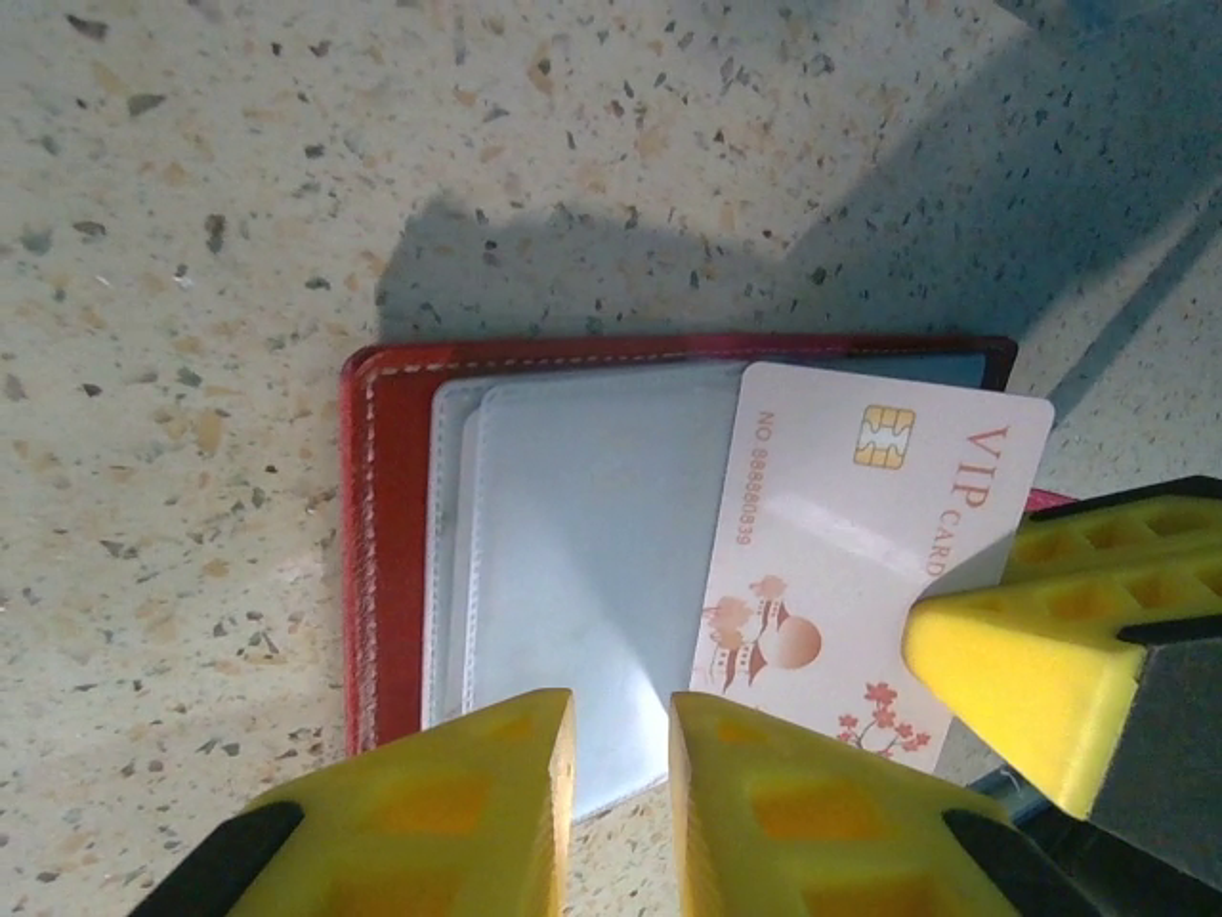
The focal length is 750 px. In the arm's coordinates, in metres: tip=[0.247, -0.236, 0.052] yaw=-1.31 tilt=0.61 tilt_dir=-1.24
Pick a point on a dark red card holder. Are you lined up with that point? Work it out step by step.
Dark red card holder: at (384, 575)
Going straight down, the gripper lands at: (501, 601)
Offset right in the image ~ -0.017 m
Offset up in the image ~ 0.011 m
Image right, in the arm's axes = (cos(yaw), sin(yaw)) = (cos(-1.31), sin(-1.31)) = (0.258, -0.966)
Image up, in the arm's axes = (-sin(yaw), cos(yaw)) = (0.966, 0.258)
Move = offset right * image right + offset up * image up = -0.017 * (0.258, -0.966) + 0.011 * (0.966, 0.258) = (0.006, 0.019) m
Target = tip + move = (0.247, -0.236) + (0.006, 0.019) = (0.253, -0.217) m
Distance to move = sqrt(0.006**2 + 0.019**2) = 0.01992 m
Lined up (within 0.02 m)? 0.01992 < 0.02, so yes
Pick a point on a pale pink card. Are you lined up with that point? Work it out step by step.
Pale pink card: at (841, 537)
Going straight down, the gripper lands at: (501, 601)
Offset right in the image ~ 0.064 m
Offset up in the image ~ -0.003 m
Image right, in the arm's axes = (cos(yaw), sin(yaw)) = (cos(-1.31), sin(-1.31)) = (0.258, -0.966)
Image up, in the arm's axes = (-sin(yaw), cos(yaw)) = (0.966, 0.258)
Move = offset right * image right + offset up * image up = 0.064 * (0.258, -0.966) + (-0.003) * (0.966, 0.258) = (0.014, -0.063) m
Target = tip + move = (0.247, -0.236) + (0.014, -0.063) = (0.261, -0.299) m
Distance to move = sqrt(0.014**2 + (-0.063)**2) = 0.065 m
Lined up (within 0.02 m)? 0.065 >= 0.02, so no
